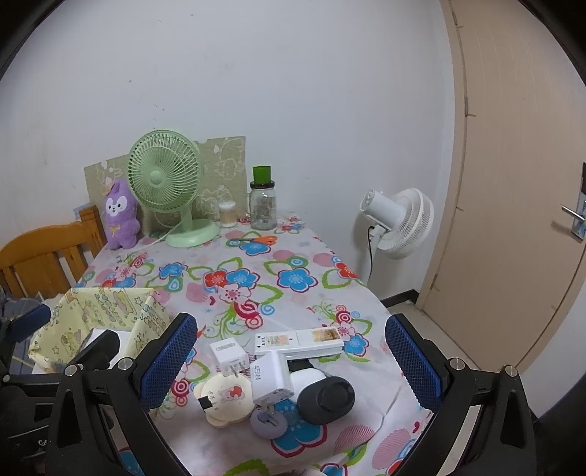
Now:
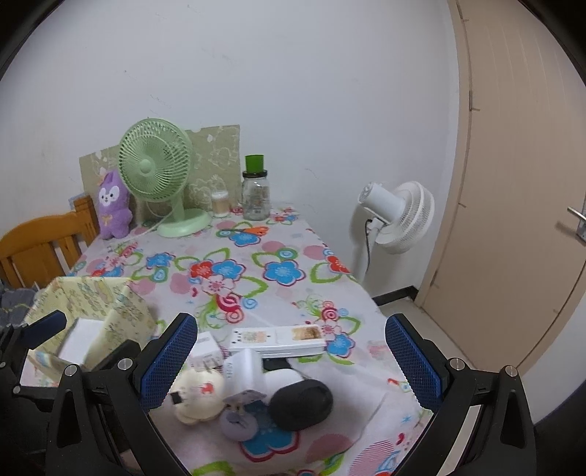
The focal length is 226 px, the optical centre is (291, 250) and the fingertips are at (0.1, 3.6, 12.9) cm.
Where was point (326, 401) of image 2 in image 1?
[349, 395]
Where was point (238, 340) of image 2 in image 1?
[262, 344]
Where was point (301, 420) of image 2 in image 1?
[327, 414]
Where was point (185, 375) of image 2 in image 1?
[212, 380]
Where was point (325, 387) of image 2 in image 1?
[347, 382]
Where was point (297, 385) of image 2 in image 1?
[321, 383]
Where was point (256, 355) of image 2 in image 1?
[282, 357]
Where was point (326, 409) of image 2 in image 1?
[349, 402]
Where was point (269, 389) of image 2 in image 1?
[296, 388]
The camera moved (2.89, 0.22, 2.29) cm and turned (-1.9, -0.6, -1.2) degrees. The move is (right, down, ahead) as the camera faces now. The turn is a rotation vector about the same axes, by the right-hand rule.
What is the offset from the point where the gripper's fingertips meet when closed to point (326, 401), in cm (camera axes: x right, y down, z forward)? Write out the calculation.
Same point in image 1: (349, 395)
Lens distortion: too large to triangulate
Estimated depth: about 19.9 cm
Right of the camera: about 3.8 cm
Down from the camera: about 15.9 cm
Offset = (right, down, depth) - fingertips = (3.8, 15.9, 19.9) - (0.1, 3.6, 12.9) = (3.7, 12.3, 7.0) cm
Between the fingers? no
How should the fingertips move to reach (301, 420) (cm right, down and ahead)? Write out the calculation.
Same point in image 1: (327, 414)
Lens distortion: too large to triangulate
Estimated depth: about 18.5 cm
Right of the camera: about 1.1 cm
Down from the camera: about 17.5 cm
Offset = (right, down, depth) - fingertips = (1.1, 17.5, 18.5) - (0.1, 3.6, 12.9) = (1.0, 13.9, 5.6) cm
Between the fingers? no
